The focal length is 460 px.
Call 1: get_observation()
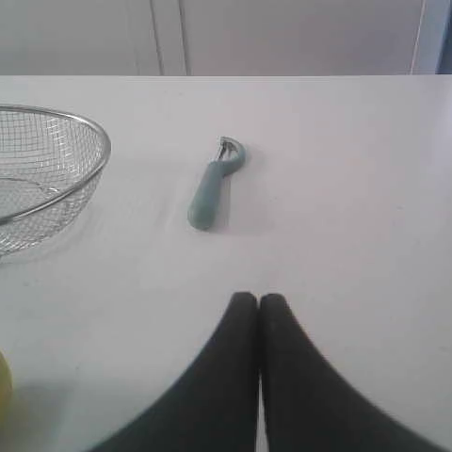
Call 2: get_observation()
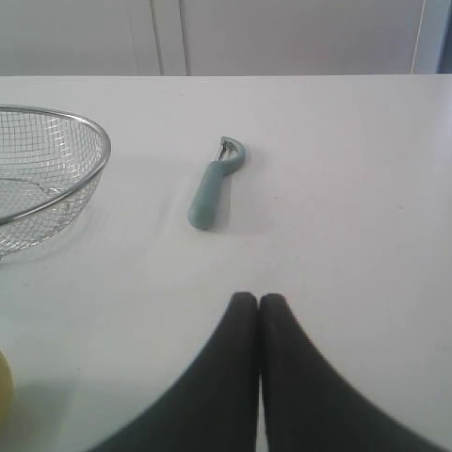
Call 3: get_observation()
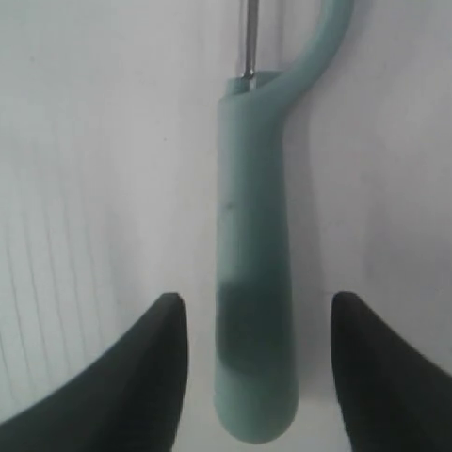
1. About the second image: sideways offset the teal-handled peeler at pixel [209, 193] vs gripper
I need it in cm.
3.9 centimeters left
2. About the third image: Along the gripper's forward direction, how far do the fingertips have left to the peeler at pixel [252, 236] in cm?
1.2 centimeters
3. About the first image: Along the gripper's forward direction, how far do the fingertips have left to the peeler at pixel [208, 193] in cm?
31.0 centimeters
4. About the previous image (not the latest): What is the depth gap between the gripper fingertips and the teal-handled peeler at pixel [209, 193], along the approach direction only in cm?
31.0 centimeters
